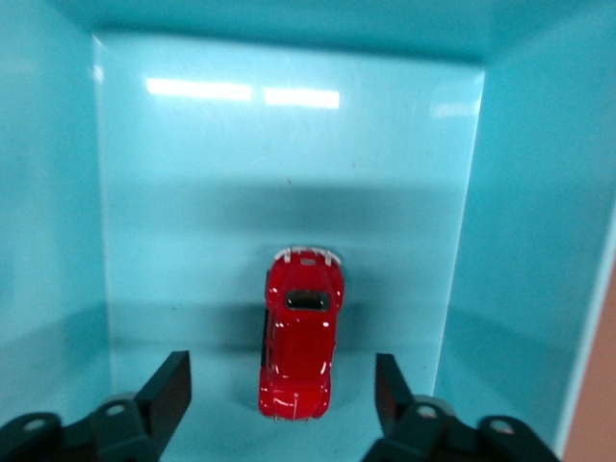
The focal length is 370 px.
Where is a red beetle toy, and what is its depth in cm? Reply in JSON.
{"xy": [299, 332], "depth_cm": 20.2}
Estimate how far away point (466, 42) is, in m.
0.19
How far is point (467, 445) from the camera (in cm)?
10.1
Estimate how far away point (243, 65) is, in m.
0.20
